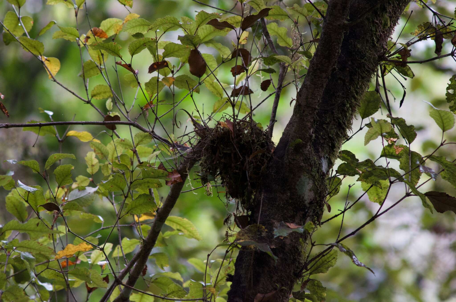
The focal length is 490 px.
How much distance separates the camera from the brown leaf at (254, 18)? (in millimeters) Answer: 640 millimeters
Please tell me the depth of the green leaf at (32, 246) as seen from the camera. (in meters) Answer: 0.644 meters
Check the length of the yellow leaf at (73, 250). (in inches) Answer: 2.0 inches
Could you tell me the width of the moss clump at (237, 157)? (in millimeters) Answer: 95 millimeters
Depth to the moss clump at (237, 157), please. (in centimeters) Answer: 65.8 centimeters
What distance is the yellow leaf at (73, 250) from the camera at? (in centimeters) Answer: 64.8 centimeters
